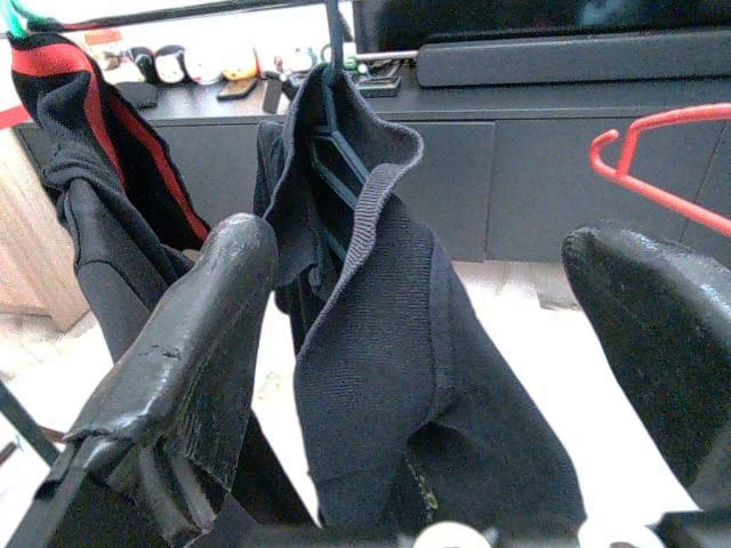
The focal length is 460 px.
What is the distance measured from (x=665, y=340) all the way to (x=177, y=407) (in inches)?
2.90

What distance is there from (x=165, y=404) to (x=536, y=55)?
0.962 metres

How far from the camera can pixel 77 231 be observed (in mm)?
211

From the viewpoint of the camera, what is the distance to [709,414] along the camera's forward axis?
0.065 m

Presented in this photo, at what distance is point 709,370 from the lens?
6.4cm

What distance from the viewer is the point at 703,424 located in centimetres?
6.7

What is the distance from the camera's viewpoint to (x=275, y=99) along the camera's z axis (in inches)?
38.61

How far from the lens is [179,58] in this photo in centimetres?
120.6

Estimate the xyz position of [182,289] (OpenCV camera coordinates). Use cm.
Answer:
(-3.0, 0.3, 7.3)

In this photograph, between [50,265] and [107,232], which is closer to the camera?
[107,232]

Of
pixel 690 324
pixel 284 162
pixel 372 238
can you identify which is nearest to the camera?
pixel 690 324

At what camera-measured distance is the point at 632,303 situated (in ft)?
0.262

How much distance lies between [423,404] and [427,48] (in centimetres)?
88.6

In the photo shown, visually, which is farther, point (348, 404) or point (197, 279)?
point (348, 404)

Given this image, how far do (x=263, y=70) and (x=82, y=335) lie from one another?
2.859ft

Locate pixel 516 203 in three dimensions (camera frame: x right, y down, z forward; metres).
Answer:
(0.285, -0.125, 0.871)

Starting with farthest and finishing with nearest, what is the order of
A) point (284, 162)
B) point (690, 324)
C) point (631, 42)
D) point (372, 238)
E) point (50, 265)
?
point (50, 265) → point (631, 42) → point (284, 162) → point (372, 238) → point (690, 324)

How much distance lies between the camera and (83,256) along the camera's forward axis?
20.9 centimetres

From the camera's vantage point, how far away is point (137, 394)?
5.8 cm

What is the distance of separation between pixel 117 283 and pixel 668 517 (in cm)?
21.8

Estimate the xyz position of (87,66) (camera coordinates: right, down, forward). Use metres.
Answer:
(-0.155, -0.112, 0.249)

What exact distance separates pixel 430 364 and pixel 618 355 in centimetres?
9.6
